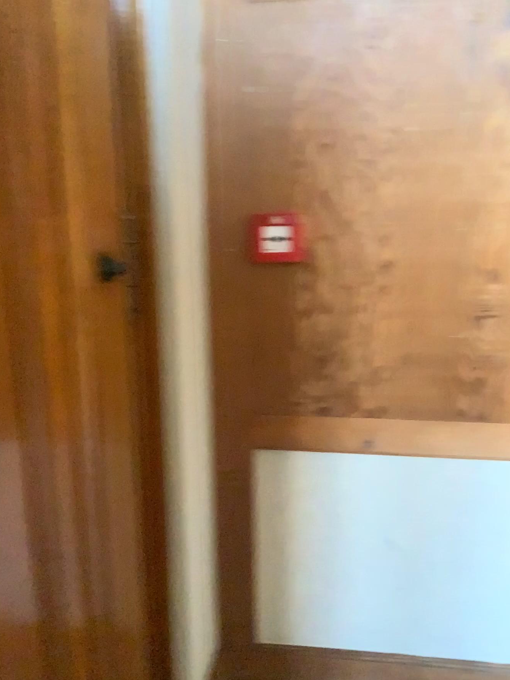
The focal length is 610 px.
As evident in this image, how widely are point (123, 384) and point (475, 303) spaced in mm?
936

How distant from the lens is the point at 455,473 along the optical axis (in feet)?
5.80

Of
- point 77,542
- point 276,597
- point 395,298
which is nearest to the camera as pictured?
point 77,542

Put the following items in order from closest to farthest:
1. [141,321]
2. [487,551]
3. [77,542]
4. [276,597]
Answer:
1. [77,542]
2. [141,321]
3. [487,551]
4. [276,597]

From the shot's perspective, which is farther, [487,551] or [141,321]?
[487,551]

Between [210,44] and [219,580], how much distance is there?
1556 mm

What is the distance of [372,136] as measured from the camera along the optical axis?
158 cm

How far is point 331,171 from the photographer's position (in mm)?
1613

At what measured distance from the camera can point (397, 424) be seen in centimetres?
173

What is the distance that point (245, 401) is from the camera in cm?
179

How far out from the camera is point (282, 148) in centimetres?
162

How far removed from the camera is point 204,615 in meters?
1.86

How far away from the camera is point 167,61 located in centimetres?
140

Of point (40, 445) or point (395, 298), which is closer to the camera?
point (40, 445)

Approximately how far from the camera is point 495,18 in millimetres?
1493

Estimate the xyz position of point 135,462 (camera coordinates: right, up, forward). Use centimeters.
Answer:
(-28, -29, 146)

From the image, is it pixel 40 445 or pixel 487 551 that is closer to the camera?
pixel 40 445

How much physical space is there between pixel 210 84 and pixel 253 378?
0.81m

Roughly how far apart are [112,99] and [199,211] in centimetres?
38

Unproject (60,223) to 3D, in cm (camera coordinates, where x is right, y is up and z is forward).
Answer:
(-33, 20, 103)

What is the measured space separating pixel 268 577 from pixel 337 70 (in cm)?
148

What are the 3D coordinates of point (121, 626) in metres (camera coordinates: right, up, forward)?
(-0.30, -0.64, 1.37)

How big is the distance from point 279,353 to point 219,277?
10.7 inches
